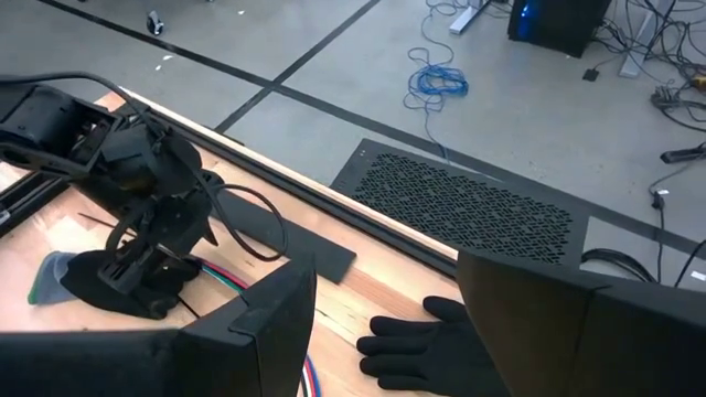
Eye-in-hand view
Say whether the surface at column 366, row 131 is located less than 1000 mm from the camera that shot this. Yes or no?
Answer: No.
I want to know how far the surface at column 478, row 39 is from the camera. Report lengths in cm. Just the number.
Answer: 227.3
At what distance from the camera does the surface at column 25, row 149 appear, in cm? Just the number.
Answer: 30.9
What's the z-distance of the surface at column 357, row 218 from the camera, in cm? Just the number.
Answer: 53.6
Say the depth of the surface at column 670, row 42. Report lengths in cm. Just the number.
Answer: 200.1
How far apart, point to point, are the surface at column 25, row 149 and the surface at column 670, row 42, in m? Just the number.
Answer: 2.813
